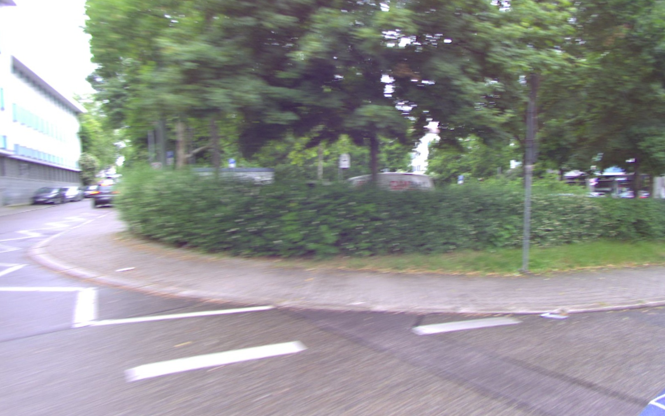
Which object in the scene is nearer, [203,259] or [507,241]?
[203,259]

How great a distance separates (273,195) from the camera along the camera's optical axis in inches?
311

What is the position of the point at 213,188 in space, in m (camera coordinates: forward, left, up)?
(8.30, 2.42, 0.37)

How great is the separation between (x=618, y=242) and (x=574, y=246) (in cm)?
159

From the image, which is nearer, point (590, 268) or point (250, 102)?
point (250, 102)

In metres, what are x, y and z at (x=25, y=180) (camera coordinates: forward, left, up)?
(36.20, 27.12, 2.36)

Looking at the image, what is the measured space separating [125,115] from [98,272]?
4789 mm

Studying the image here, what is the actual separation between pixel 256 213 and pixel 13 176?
36.0 m

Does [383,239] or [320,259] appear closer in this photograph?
[320,259]

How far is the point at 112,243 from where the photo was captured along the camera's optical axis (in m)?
10.0

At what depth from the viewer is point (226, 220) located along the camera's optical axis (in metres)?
8.23

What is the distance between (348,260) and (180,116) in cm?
394

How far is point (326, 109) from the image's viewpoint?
29.1ft

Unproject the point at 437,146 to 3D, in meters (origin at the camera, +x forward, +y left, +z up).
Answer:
(11.34, -2.93, 1.65)

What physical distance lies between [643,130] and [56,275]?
1388cm

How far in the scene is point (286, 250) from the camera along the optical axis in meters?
8.11

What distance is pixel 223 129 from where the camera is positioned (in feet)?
45.4

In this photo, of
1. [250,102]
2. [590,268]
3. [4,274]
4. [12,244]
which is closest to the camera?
[250,102]

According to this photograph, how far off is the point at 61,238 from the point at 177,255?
18.6ft

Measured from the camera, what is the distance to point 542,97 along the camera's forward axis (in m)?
10.3

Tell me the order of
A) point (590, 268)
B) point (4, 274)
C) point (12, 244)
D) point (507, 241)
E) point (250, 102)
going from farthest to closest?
point (12, 244)
point (507, 241)
point (590, 268)
point (4, 274)
point (250, 102)

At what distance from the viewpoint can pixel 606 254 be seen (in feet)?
31.3

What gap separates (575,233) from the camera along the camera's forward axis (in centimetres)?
1117
